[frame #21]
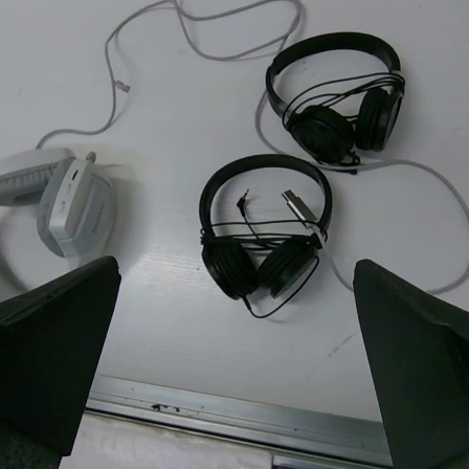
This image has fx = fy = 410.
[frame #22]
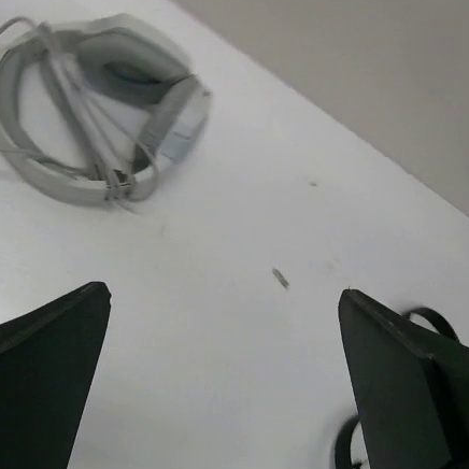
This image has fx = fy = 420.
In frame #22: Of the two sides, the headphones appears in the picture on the left.
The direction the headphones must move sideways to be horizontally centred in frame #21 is left.
